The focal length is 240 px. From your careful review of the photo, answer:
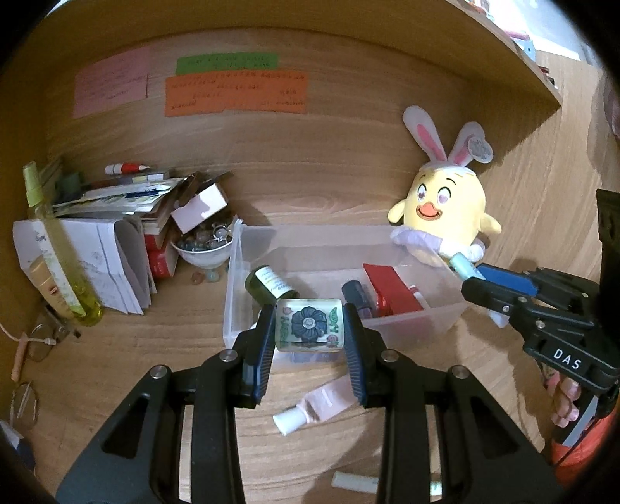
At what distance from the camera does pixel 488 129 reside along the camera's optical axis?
301mm

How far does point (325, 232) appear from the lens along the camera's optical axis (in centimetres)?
31.4

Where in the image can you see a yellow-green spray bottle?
(58,248)

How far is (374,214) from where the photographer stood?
450mm

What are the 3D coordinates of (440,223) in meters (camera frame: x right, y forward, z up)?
(0.198, 0.323, 0.042)

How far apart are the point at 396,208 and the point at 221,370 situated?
43.1cm

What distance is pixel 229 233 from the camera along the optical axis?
30.8 cm

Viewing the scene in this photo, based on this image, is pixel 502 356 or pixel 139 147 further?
pixel 139 147

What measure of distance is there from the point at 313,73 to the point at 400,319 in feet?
1.11

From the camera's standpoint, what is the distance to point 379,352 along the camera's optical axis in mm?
78

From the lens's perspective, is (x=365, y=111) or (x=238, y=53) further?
(x=365, y=111)

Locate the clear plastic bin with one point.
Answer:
(416, 320)

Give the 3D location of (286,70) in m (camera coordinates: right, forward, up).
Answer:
(-0.033, 0.265, 0.254)

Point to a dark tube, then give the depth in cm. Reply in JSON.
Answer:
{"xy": [359, 295], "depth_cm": 27.8}

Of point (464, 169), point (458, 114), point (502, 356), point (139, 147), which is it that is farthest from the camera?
point (458, 114)

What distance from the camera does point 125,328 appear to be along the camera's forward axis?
0.22 metres

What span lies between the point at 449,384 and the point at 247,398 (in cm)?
6.5

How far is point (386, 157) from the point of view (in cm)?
38.4

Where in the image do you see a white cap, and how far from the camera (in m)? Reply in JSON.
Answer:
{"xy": [290, 420], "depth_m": 0.162}

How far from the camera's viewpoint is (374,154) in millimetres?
377

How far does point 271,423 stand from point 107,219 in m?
0.25

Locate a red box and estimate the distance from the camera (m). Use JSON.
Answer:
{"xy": [391, 293], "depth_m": 0.298}

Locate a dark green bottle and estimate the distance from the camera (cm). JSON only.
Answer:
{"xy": [267, 285], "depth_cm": 24.7}
